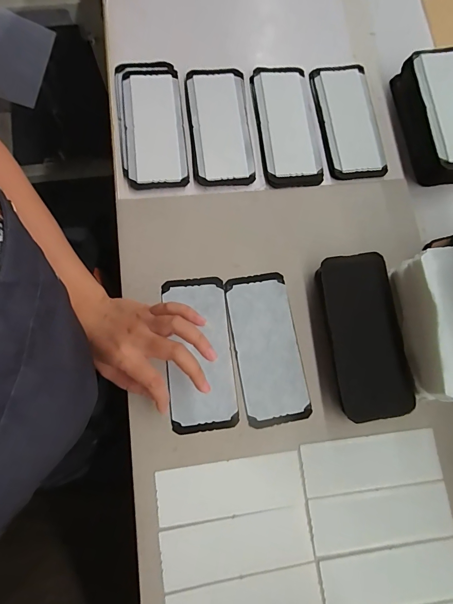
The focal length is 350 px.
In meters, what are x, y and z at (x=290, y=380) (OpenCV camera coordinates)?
(0.069, 0.086, 0.378)

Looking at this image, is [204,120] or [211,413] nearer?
[211,413]

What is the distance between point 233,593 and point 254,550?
4.1 cm

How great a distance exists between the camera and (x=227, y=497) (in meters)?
0.352

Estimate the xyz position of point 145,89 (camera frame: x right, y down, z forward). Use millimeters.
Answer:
(-100, -263, 430)

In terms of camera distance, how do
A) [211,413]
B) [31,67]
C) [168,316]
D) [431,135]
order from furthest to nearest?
[31,67]
[431,135]
[211,413]
[168,316]

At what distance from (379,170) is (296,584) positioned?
0.465 meters

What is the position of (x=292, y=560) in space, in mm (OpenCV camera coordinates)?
(64, 254, 341)

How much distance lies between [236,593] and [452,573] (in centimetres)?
21.5

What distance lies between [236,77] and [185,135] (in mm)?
105

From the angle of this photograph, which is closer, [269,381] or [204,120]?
[269,381]

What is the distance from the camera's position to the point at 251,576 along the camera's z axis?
337 mm

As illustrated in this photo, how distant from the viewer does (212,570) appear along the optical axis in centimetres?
33.5

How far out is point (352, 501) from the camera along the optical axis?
357 mm

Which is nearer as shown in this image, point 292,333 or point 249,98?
point 292,333

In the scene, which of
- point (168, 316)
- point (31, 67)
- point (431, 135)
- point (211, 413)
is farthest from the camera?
point (31, 67)

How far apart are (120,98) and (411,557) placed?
23.78 inches

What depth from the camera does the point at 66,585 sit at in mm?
555

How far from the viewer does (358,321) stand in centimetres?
38.3

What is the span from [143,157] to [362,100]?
0.296m

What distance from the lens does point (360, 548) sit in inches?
13.75

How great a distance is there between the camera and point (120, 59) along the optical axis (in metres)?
0.435

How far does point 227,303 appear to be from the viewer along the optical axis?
0.396m
